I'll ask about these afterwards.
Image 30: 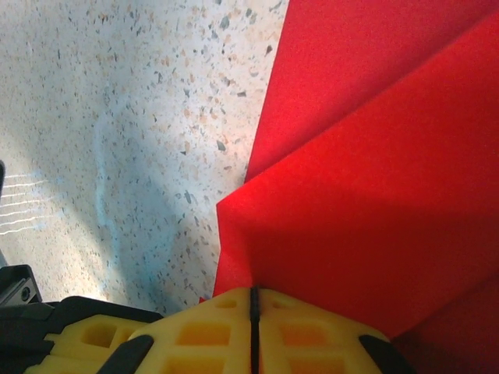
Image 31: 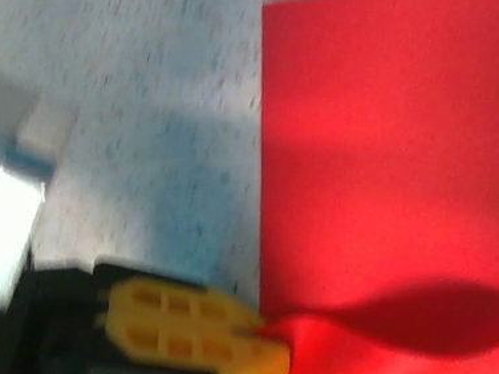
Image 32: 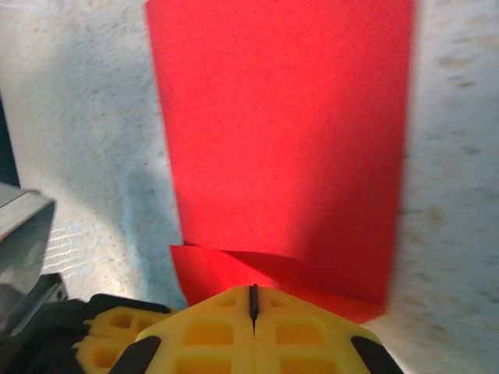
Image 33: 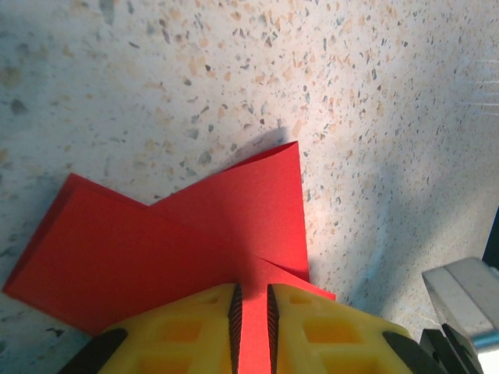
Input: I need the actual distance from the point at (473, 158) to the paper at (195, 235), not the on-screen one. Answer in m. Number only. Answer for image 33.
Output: 0.300
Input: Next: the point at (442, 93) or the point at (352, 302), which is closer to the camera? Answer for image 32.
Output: point at (442, 93)
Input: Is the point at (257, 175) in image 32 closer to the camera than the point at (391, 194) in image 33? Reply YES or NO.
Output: YES
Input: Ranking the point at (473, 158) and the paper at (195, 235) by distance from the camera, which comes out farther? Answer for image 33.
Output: point at (473, 158)
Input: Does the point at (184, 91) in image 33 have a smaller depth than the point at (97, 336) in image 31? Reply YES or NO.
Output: YES
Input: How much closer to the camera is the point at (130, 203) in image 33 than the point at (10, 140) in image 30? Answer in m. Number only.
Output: 0.239
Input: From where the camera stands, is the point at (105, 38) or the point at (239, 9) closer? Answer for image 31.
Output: point at (239, 9)
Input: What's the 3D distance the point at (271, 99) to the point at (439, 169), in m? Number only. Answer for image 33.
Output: 0.181
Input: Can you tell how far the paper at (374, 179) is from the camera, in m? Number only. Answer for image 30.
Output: 0.060
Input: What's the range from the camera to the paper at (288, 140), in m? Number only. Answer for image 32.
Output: 0.095
